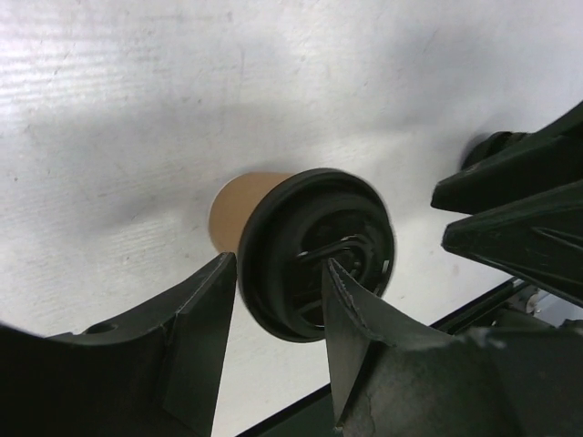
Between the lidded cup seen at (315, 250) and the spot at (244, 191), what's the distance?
Close to 7.1 centimeters.
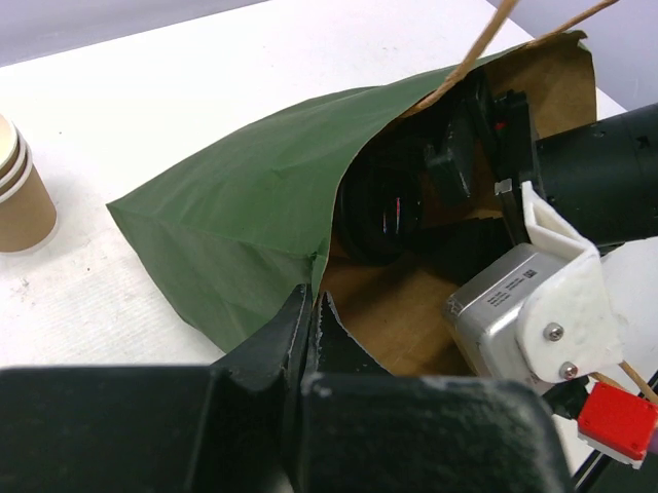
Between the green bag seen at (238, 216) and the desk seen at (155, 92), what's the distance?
Close to 40.2 centimeters.
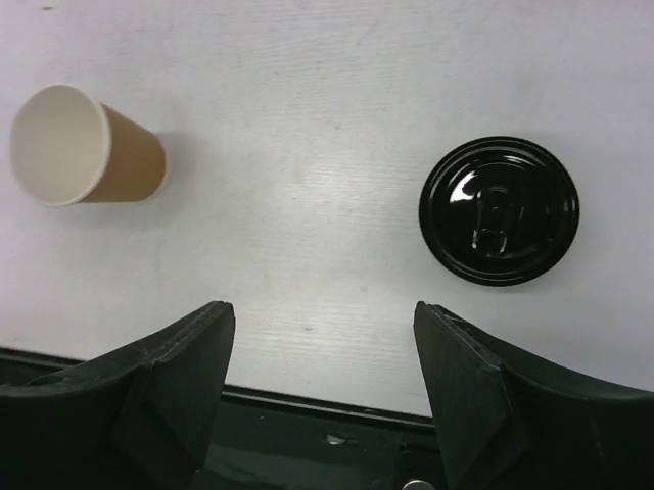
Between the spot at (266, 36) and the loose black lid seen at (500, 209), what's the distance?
Close to 23.7 centimeters.
